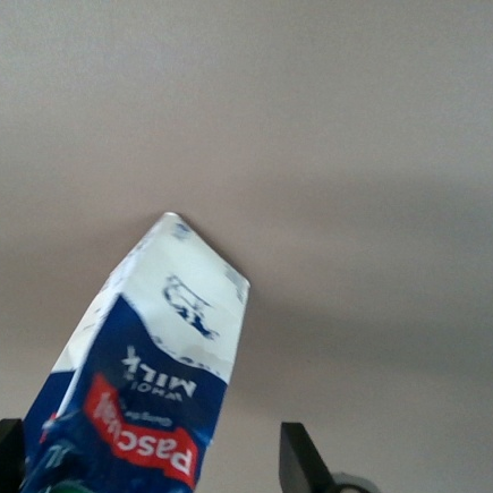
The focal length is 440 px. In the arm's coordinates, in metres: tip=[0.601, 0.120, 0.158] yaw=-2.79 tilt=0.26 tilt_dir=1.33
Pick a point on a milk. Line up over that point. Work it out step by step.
Milk: pixel (149, 385)
Where the gripper would land: (156, 433)
Gap right in the image ≈ -0.003 m
Gap up in the image ≈ 0.018 m
Image right, in the arm's axes = (cos(yaw), sin(yaw)) = (cos(-2.79), sin(-2.79)) = (-0.939, -0.344)
Image up, in the arm's axes = (-sin(yaw), cos(yaw)) = (0.344, -0.939)
Move = gap right × image right + gap up × image up = -0.003 × (-0.939, -0.344) + 0.018 × (0.344, -0.939) = (0.009, -0.016) m
New position = tip + move = (0.601, 0.120) + (0.009, -0.016) = (0.610, 0.104) m
Distance to move = √(0.009² + (-0.016)²) = 0.018 m
Lined up before the move (within 0.02 m)? 0.018 < 0.02, so yes
